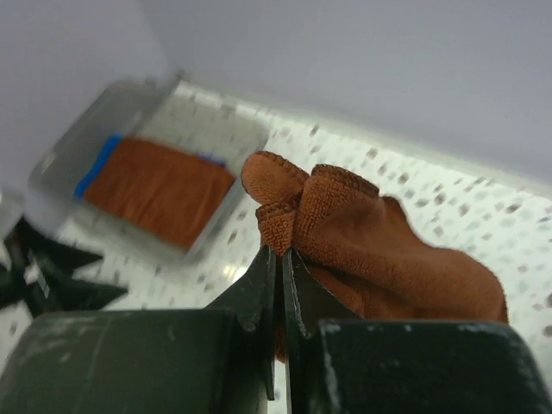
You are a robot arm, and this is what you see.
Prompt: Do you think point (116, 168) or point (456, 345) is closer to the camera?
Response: point (456, 345)

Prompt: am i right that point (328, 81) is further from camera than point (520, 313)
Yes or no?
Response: yes

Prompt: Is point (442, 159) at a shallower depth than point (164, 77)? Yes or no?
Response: yes

